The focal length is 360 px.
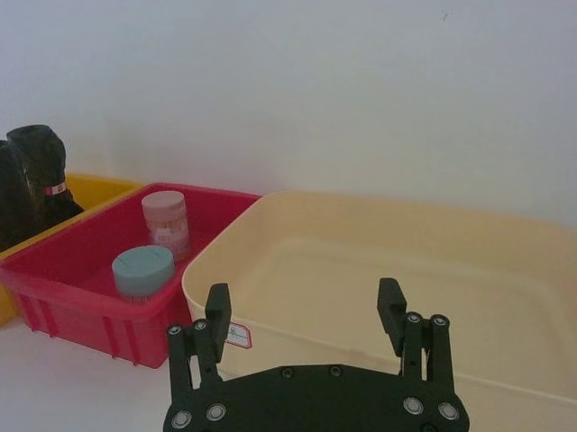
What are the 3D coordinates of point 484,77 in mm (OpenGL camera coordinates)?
(200, 142, -361)

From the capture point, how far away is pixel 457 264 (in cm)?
42.7

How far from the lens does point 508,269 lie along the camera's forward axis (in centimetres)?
40.9

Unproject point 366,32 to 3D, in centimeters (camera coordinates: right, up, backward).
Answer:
(8.1, 19.6, -37.5)

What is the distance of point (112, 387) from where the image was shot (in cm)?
29.2

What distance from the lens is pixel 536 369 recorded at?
1.007ft

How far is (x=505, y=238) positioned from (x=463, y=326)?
0.124 meters

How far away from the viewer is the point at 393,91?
39.3 centimetres

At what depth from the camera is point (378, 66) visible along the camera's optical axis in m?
0.386

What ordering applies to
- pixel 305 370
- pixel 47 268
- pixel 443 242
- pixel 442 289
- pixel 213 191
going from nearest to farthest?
pixel 305 370 → pixel 47 268 → pixel 442 289 → pixel 443 242 → pixel 213 191

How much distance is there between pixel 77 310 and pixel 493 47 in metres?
0.457

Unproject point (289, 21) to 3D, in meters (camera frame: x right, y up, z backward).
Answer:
(0.000, 0.217, -0.392)

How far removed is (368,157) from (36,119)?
0.506 metres

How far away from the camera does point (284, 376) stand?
11.4 cm

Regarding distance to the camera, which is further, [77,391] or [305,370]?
[77,391]

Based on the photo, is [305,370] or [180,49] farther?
[180,49]

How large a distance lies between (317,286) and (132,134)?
0.342m

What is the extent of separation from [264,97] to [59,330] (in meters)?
0.331

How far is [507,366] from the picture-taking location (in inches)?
12.17

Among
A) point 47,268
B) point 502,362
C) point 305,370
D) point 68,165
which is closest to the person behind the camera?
point 305,370

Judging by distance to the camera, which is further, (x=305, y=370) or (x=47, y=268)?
(x=47, y=268)

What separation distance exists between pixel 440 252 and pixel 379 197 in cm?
10.0

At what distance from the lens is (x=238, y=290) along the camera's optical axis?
1.272ft
